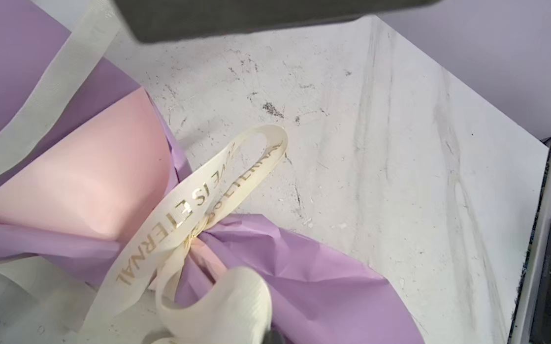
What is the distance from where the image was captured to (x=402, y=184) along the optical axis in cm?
39.9

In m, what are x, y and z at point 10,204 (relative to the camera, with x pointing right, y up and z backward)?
(-0.146, -0.017, -0.179)

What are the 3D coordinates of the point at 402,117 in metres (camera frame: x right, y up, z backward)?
(0.176, 0.071, -0.467)

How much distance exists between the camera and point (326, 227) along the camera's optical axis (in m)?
0.334

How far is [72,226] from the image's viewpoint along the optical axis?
0.636 feet

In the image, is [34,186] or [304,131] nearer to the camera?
[34,186]

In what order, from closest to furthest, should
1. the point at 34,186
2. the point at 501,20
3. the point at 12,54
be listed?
the point at 34,186, the point at 12,54, the point at 501,20

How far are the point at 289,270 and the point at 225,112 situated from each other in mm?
192

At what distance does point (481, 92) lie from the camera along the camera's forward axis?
626 millimetres

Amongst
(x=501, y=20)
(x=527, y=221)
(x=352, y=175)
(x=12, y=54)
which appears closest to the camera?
(x=12, y=54)

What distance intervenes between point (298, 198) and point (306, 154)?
5.6 centimetres

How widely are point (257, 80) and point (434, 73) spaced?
1.078ft

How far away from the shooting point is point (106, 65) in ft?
0.715

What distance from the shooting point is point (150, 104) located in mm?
173

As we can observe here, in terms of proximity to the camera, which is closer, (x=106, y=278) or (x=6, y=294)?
(x=106, y=278)

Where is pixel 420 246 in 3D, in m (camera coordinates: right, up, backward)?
(0.152, -0.073, -0.359)

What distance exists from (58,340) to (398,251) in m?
0.299

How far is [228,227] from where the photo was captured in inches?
8.81

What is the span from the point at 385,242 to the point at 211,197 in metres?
0.217

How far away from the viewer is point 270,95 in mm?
407

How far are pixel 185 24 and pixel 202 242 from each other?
5.89 inches

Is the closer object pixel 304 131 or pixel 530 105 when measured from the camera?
pixel 304 131

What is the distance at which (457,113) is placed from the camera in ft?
1.699
